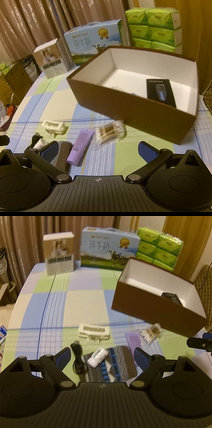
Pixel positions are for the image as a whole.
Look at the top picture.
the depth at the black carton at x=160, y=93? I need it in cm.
The depth is 31.8 cm.
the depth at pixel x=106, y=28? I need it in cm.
The depth is 44.7 cm.
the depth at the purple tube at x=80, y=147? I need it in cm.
The depth is 28.7 cm.
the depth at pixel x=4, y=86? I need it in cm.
The depth is 88.1 cm.
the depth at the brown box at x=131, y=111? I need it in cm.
The depth is 27.1 cm.
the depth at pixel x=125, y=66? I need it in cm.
The depth is 49.3 cm.
